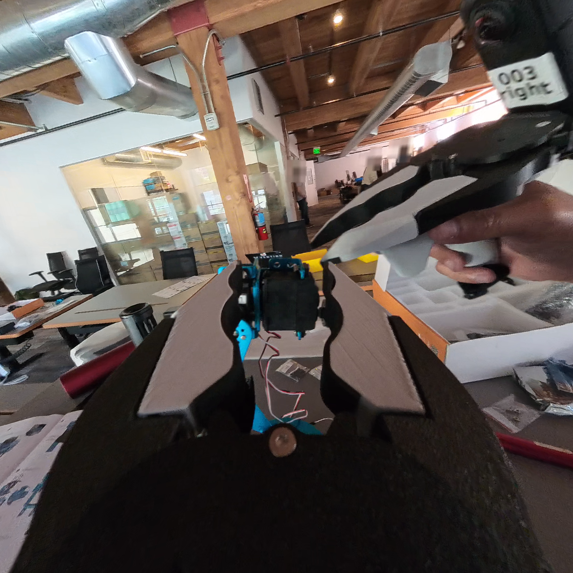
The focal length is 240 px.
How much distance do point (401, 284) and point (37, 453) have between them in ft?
2.61

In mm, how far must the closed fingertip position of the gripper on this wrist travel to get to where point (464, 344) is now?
357

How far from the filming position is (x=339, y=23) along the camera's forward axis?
3.28 meters

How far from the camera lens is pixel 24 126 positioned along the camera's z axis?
3742 mm

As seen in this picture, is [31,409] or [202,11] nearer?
[31,409]

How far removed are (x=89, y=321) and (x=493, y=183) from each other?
234.7 centimetres

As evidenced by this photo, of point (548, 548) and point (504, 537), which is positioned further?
point (548, 548)

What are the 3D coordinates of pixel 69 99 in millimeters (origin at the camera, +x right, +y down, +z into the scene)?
(-3230, -2778, 3572)

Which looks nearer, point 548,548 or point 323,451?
point 323,451

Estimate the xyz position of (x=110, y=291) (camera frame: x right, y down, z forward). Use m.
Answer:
(-1.818, 0.051, 2.480)

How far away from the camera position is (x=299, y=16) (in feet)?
9.50

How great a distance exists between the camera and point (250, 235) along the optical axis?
9.017 ft

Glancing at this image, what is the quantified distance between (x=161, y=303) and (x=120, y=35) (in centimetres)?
218.4

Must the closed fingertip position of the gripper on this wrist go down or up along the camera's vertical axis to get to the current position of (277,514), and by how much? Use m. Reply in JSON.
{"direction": "down", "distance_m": 0.054}

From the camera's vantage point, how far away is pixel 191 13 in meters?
2.00

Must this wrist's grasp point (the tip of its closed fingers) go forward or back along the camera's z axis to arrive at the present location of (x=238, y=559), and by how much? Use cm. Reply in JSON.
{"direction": "back", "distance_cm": 11.5}

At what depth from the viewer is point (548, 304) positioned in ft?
1.35

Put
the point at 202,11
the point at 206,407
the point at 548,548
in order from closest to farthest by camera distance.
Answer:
1. the point at 206,407
2. the point at 548,548
3. the point at 202,11

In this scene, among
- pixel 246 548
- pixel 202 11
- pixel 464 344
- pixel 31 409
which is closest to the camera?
pixel 246 548

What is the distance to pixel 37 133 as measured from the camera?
394.4 cm

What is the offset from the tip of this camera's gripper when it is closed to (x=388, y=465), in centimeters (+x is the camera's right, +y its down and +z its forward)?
(2.0, 5.0, -10.5)

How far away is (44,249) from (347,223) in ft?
22.83

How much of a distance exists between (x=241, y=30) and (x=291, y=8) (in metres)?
0.47

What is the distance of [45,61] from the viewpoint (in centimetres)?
207.1

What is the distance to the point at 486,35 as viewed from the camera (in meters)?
0.14

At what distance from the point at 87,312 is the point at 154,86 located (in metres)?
2.28

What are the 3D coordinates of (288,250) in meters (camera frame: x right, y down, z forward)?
(0.024, -0.444, 2.990)
